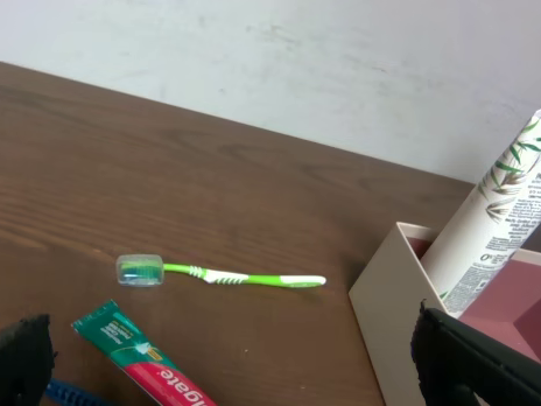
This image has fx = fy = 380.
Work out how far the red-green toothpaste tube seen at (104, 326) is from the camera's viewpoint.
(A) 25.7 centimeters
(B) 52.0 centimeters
(A) 25.7 centimeters
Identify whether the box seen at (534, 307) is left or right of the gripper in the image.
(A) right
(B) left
(A) right
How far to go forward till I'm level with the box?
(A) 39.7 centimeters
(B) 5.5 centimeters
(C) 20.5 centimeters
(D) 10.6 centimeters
(C) 20.5 centimeters
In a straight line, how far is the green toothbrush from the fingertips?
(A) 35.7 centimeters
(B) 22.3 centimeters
(B) 22.3 centimeters
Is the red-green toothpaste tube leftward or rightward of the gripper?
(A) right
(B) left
(B) left
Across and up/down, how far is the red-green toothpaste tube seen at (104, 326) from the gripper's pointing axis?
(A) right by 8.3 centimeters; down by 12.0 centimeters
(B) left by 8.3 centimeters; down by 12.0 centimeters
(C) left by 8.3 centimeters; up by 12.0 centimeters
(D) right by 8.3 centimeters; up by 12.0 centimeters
(B) left by 8.3 centimeters; down by 12.0 centimeters
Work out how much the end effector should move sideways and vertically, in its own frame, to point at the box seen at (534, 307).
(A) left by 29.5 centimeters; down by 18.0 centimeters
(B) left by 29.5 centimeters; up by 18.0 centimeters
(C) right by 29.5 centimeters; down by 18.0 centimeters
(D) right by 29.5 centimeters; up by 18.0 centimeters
(C) right by 29.5 centimeters; down by 18.0 centimeters
